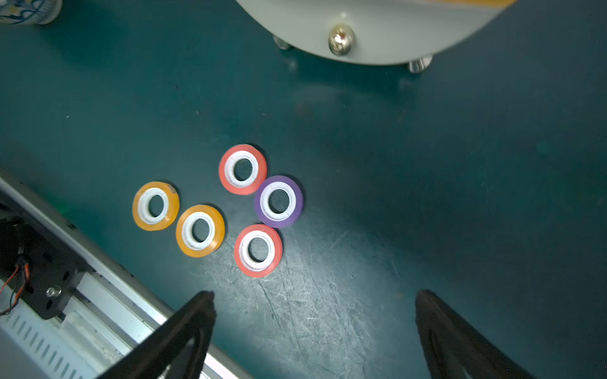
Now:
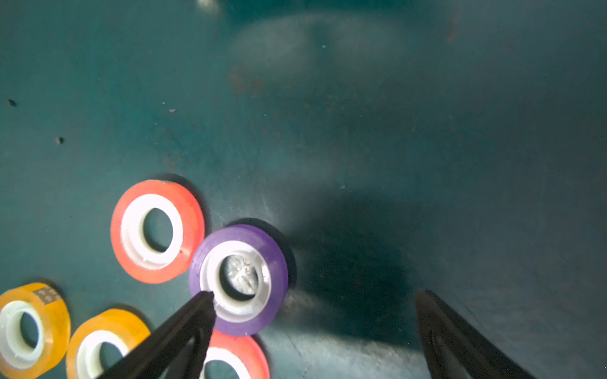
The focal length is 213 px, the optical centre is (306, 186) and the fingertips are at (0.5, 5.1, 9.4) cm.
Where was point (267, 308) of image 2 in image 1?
[289, 218]
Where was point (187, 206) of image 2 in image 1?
[262, 161]
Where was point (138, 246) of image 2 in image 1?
[231, 175]
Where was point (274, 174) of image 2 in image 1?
[306, 157]
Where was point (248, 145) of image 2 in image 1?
[297, 140]
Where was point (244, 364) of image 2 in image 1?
[273, 240]
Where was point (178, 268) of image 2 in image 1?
[251, 189]
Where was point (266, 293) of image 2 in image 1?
[290, 211]
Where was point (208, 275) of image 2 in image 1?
[264, 196]
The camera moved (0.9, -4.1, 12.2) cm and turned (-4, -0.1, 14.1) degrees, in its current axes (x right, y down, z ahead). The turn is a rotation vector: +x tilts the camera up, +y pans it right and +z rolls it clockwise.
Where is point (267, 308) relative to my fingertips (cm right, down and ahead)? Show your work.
Same point in image 1: (289, 218)
Lens distortion: small
Corrected for the turn = (289, 218) rotated by (4, 0.1, -14.1) degrees = (296, 206)
Disparity in y = 206 - 308 = -102 px
Pixels from centre = 206 - 186 = 20 px
Depth = (focal length * move down - pixels from centre * move ahead) / disparity = (213 * (-4.1) - 20 * 12.2) / (-102) = (-873.3 - 244) / (-102) = -1117.3 / (-102) = 11.0 cm
Right of the camera: about -2.0 cm
Down from the camera: about 5.9 cm
From the fingertips = (right, down, depth) - fingertips = (-2.0, 5.9, 11.0) - (0.5, 5.1, 9.4) = (-2.5, 0.8, 1.6) cm
If I closed now, would that point be between the fingertips? maybe
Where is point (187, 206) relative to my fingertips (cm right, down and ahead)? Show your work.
Same point in image 1: (262, 161)
Lens distortion: small
Corrected for the turn = (262, 161) rotated by (4, 0.1, -14.1) degrees = (255, 158)
Disparity in x = 255 - 187 = 68 px
Pixels from centre = 255 - 306 = -51 px
Depth = (focal length * move right - pixels from centre * move ahead) / disparity = (213 * 0.9 - (-51) * 12.2) / 68 = (191.7 - (-622.2)) / 68 = 813.9 / 68 = 12.0 cm
Right of the camera = (x - centre x) * depth / focal length = (187 - 306) * 12.0 / 213 = -6.7 cm
Down from the camera = (y - centre y) * depth / focal length = (206 - 186) * 12.0 / 213 = 1.1 cm
From the fingertips = (right, down, depth) - fingertips = (-6.7, 1.1, 12.0) - (0.5, 5.1, 9.4) = (-7.2, -4.0, 2.6) cm
If I closed now, would that point be between the fingertips? no
